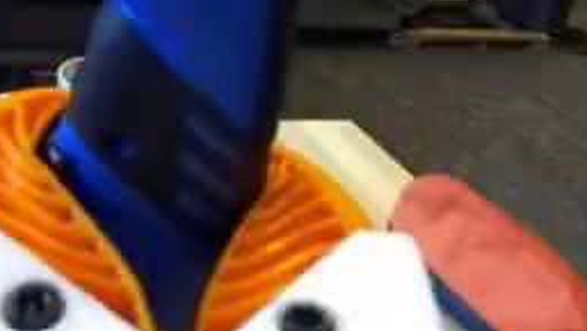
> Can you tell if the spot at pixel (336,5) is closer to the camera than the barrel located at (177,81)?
no
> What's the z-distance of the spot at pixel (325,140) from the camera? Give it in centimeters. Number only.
107.6
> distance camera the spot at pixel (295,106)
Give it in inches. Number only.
137.5
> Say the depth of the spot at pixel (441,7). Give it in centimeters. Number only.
493.0
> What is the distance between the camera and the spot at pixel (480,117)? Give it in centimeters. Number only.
384.7
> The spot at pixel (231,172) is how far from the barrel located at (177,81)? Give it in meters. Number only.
0.022
